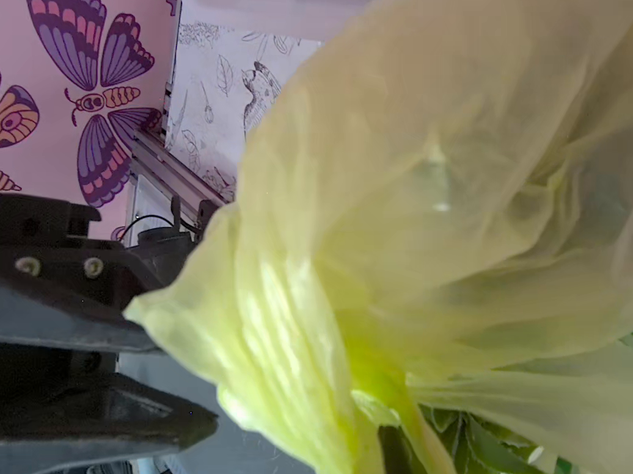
| the surface at column 49, row 80 vs the surface at column 10, row 227 nearer | The surface at column 10, row 227. |
| farther one between the surface at column 150, row 7 and the surface at column 2, row 287 | The surface at column 150, row 7. |
| the surface at column 234, row 19 depth estimate | 0.351 m. |
| Euclidean the surface at column 26, row 60–the surface at column 150, row 7 | 0.177 m. |
| distance camera to the surface at column 26, row 60 | 0.594 m. |
| viewer distance to the surface at column 32, row 3 | 0.567 m. |
| the surface at column 234, row 19 to the surface at column 32, row 3 straight line | 0.377 m. |
